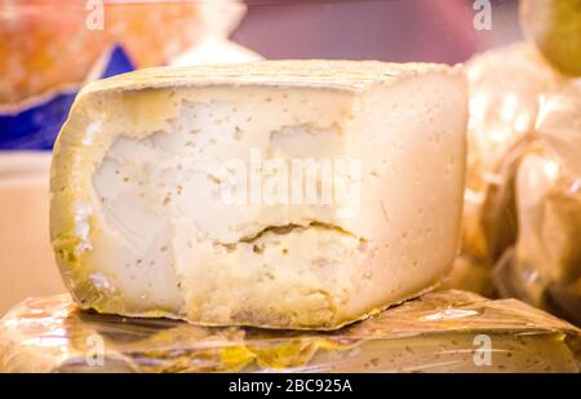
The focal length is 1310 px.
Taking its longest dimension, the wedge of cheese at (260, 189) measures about 0.170 m.
